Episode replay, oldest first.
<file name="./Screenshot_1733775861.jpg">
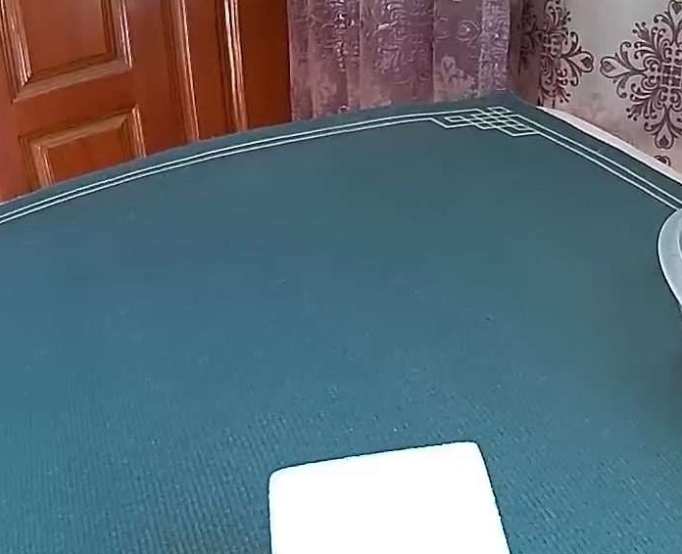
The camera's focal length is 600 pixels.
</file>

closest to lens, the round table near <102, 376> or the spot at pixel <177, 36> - The round table near <102, 376>.
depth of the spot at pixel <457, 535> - 102 millimetres.
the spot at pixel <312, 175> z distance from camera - 400 millimetres.
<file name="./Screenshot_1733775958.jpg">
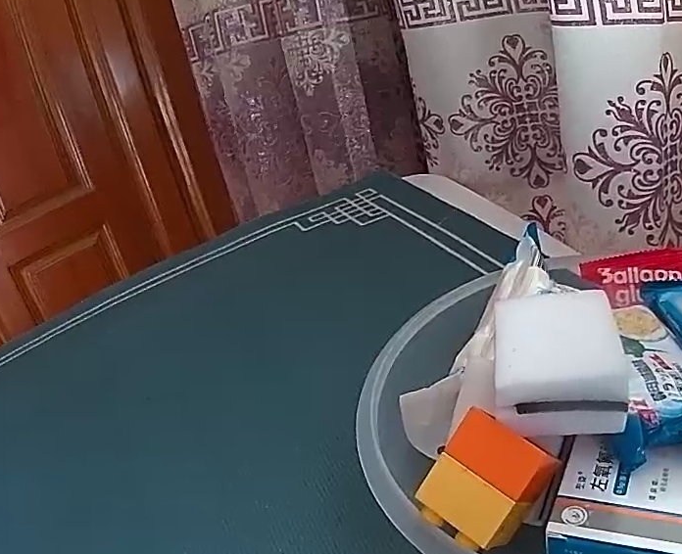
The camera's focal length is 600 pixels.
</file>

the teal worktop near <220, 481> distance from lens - 293 millimetres.
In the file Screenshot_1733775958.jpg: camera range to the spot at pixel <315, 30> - 558 millimetres.
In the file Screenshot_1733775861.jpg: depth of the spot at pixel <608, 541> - 158 millimetres.
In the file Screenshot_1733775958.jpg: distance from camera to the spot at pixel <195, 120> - 1001 millimetres.
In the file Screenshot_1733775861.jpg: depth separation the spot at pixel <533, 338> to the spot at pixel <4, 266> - 83 millimetres.
